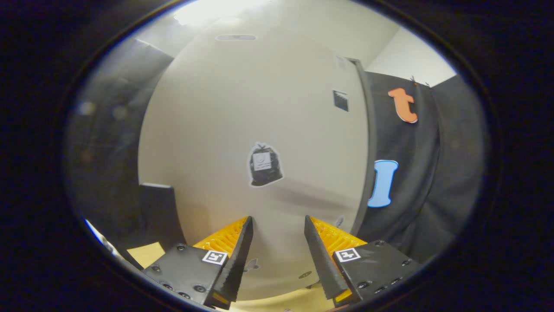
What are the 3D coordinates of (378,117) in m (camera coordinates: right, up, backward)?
(0.541, 0.282, -0.615)

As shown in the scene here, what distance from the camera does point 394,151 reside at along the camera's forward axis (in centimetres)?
58.9

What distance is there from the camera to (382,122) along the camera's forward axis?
23.91 inches

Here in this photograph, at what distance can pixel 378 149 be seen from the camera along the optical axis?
62.8 centimetres

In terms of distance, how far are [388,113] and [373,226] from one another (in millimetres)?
775

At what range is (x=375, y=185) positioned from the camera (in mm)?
643

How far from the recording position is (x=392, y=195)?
23.69 inches

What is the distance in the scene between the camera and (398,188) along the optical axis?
58.7 cm

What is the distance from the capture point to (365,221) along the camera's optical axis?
67.2cm

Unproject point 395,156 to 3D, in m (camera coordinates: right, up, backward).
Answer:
(0.625, 0.034, -0.590)

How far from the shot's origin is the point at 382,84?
0.575 metres

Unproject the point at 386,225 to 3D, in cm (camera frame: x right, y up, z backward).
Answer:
(66.0, -45.4, -61.2)

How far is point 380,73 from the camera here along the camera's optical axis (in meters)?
0.568
